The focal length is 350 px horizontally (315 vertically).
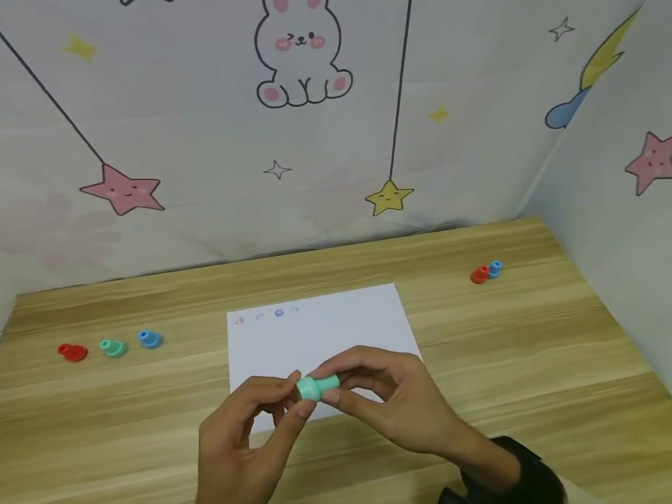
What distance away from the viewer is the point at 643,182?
1.697 feet

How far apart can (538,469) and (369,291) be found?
35.7 centimetres

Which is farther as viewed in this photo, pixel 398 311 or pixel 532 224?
pixel 532 224

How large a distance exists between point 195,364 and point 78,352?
7.12 inches

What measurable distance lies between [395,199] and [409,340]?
0.897 ft

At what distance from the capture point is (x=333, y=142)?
0.506 meters

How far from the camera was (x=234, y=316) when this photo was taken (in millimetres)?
601

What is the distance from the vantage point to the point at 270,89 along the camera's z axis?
41.1cm

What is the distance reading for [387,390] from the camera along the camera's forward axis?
357mm

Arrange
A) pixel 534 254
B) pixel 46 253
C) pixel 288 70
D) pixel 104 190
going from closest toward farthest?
pixel 288 70 → pixel 104 190 → pixel 46 253 → pixel 534 254

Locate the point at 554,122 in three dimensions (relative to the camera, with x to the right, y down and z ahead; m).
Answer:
(0.323, -0.212, 0.515)

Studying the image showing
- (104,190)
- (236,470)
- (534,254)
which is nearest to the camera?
(236,470)

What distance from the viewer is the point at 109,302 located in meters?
0.609

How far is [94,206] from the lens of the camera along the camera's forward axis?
20.44 inches

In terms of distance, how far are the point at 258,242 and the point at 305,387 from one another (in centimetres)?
38.2

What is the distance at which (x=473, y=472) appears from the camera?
1.019 feet

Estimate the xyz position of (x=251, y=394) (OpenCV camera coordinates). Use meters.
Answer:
(-0.071, 0.133, 0.299)

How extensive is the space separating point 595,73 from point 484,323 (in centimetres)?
42.4

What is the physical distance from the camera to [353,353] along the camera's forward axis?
33.6 centimetres

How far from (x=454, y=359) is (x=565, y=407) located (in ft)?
0.527

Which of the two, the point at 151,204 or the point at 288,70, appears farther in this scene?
the point at 151,204

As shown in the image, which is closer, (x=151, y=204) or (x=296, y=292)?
(x=151, y=204)

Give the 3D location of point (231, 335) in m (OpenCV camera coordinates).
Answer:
(-0.170, 0.152, 0.583)
